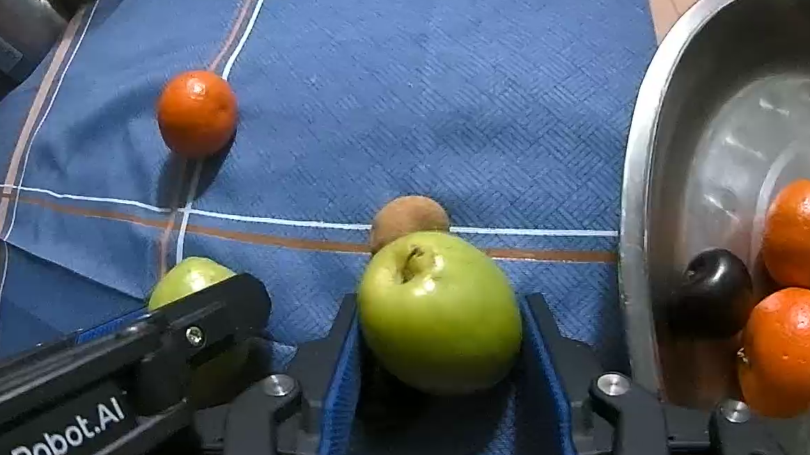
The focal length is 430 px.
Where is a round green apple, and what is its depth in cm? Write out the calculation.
Location: (435, 274)
Edges: (361, 328), (515, 298)
Size in the image = √((515 − 361)² + (328 − 298)²) = 157 px
True size ≈ 3.8 cm
Distance = focal length × true size ÷ size in the image = 430 × 3.8 ÷ 157 = 10.4 cm
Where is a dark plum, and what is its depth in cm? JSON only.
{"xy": [710, 293], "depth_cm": 10.2}
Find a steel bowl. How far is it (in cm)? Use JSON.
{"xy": [644, 134], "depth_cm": 10.8}
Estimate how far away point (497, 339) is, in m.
0.096
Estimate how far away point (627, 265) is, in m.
0.098
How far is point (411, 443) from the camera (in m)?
0.120
